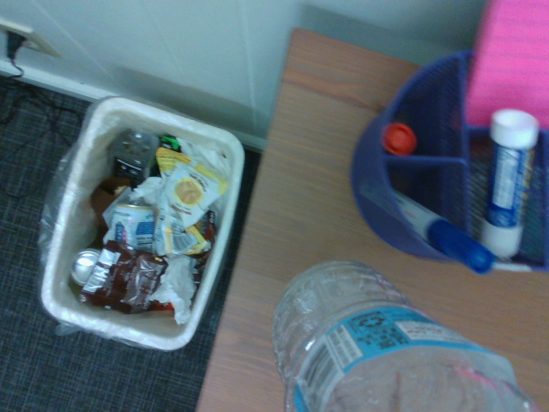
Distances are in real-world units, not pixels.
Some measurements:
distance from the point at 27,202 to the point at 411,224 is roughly 95 centimetres
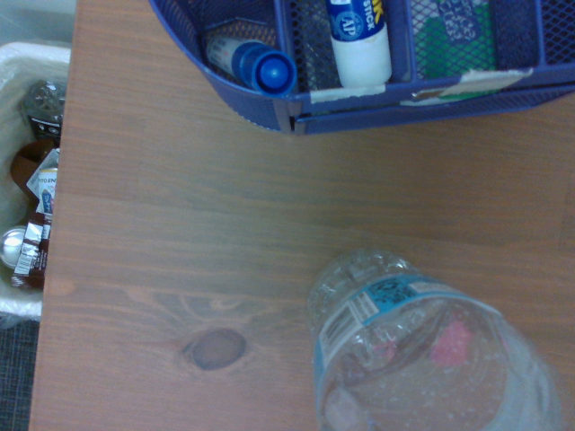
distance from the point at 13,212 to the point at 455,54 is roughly 61 centimetres
